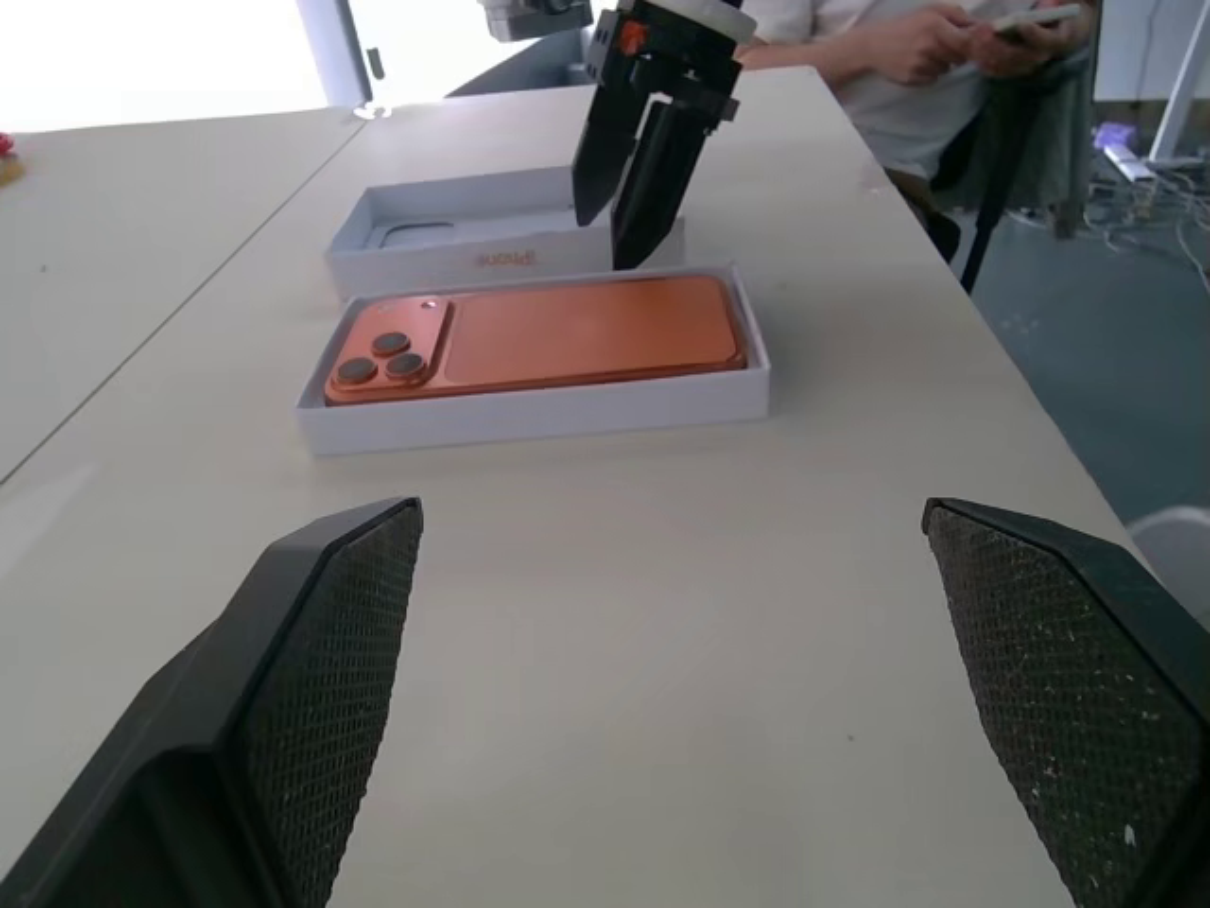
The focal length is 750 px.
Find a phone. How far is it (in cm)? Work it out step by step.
Position in the image: (413, 349)
Endpoints: (339, 353), (736, 320)
Apparent size = √((736 - 339)² + (353 - 320)²) = 398 px
Physical size ≈ 15.7 cm
Depth = focal length × physical size / apparent size = 750 × 15.7 / 398 = 29.6 cm
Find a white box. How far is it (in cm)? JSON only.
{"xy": [715, 396], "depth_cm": 27.1}
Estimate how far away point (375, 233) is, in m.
0.444
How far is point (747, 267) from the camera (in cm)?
38.0
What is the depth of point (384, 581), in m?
0.090
